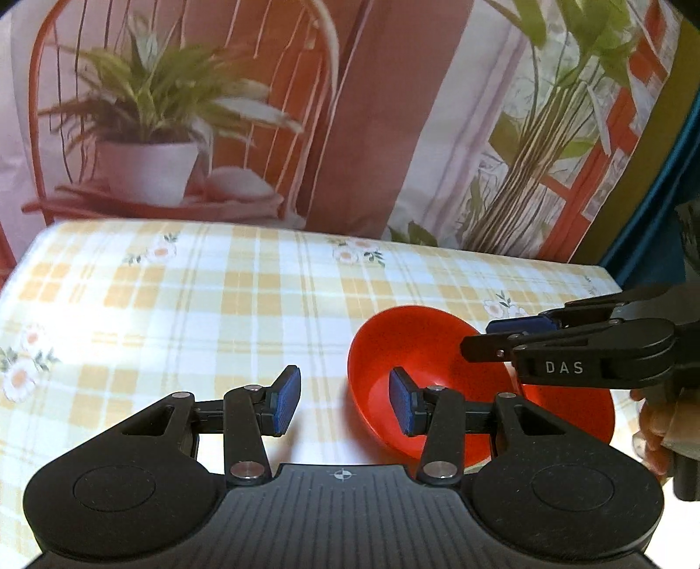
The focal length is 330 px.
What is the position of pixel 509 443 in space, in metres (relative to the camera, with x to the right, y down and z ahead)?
(0.039, 0.034, 0.064)

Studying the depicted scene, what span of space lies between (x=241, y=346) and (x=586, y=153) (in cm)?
54.9

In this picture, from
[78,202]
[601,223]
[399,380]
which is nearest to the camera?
[399,380]

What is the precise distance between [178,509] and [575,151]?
1.873 ft

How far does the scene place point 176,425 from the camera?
74 mm

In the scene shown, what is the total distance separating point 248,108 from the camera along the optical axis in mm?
310

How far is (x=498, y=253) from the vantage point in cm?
51.7

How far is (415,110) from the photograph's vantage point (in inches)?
13.28

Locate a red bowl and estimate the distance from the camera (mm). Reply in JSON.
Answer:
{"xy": [420, 346], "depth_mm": 233}

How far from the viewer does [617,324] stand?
12.7cm

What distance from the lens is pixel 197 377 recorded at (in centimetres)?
20.7

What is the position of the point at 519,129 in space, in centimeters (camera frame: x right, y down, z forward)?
(23.8, -22.6, 35.5)

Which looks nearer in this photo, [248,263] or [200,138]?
[248,263]

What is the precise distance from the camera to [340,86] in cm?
30.7

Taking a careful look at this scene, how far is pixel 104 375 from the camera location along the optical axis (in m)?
0.183

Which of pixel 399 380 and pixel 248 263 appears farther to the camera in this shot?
pixel 248 263

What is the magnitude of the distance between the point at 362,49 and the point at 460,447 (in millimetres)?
363

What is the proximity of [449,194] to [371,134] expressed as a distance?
0.146 meters
